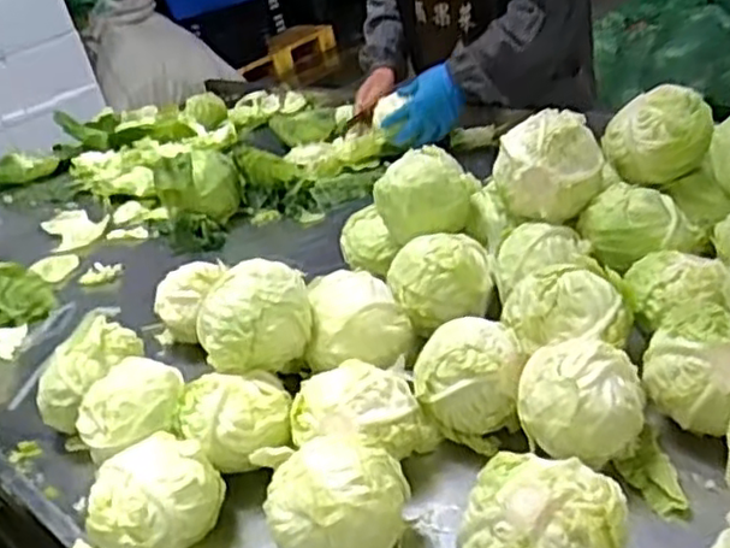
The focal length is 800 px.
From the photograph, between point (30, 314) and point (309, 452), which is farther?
point (30, 314)

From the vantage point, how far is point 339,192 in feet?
4.471

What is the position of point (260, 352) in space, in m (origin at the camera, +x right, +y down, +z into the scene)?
(-0.110, 0.082, 0.841)

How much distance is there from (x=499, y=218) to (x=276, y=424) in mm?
393

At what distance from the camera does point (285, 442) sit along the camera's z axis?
2.650ft

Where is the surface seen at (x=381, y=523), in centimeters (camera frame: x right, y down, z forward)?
(1.4, 21.1, 67.8)

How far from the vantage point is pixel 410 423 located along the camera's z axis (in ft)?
2.537

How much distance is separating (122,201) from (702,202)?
1060 mm

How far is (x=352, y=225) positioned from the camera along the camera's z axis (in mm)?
1098

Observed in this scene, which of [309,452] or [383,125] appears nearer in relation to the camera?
[309,452]

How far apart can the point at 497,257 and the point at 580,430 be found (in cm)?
29.2

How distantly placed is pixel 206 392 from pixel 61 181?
109.3 centimetres

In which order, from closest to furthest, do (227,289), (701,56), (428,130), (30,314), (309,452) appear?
(309,452) → (227,289) → (30,314) → (428,130) → (701,56)

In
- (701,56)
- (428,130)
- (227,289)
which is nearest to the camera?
(227,289)

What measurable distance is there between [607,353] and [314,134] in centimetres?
97.8

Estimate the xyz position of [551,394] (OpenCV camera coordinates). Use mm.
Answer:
(167, 108, 718)

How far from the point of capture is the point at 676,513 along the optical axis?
690 millimetres

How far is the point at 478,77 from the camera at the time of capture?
1279mm

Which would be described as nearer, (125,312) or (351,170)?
(125,312)

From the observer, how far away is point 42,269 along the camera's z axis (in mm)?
1358

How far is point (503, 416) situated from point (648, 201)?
0.984 feet

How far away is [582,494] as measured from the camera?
616mm

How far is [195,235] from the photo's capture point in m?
1.329
